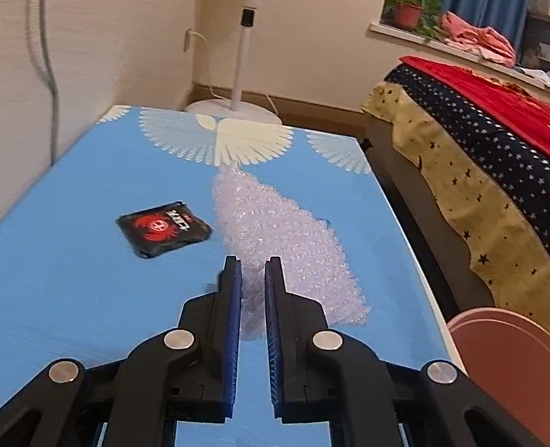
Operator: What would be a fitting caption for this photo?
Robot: A robot gripper reaches toward a piece of bubble wrap beside a small black and red packet.
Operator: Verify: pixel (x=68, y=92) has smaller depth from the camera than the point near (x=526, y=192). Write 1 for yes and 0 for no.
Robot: 1
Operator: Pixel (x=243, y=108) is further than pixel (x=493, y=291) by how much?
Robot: 90.8 cm.
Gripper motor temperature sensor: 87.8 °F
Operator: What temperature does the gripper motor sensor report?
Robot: 87.8 °F
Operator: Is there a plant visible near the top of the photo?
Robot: Yes, in a pot on the ledge
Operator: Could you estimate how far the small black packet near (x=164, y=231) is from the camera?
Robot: I'd estimate 37.9 cm.
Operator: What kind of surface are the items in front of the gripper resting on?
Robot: A blue patterned tabletop
